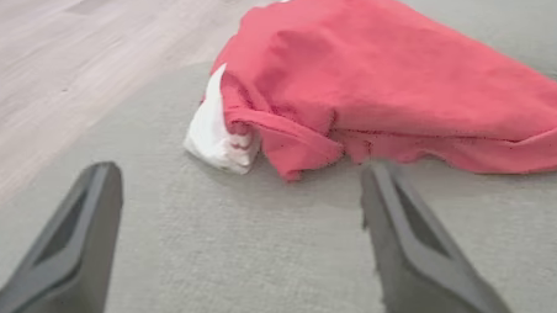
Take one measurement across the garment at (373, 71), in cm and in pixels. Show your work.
Physical size ≈ 20.4 cm
Edge pixels: (217, 77), (526, 67)
Size in pixels = √((526 − 217)² + (77 − 67)²) = 309 px
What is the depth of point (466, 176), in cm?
37.2
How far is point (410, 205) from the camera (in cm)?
9.3
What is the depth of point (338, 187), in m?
0.362
